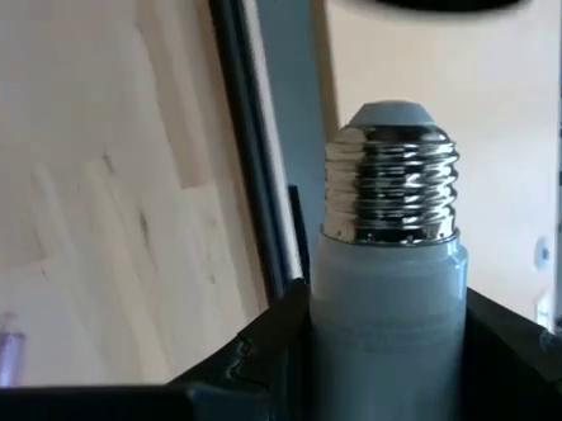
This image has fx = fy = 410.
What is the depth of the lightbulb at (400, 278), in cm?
8.3
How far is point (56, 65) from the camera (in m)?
0.24
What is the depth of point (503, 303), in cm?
81.8
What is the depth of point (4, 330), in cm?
23.9
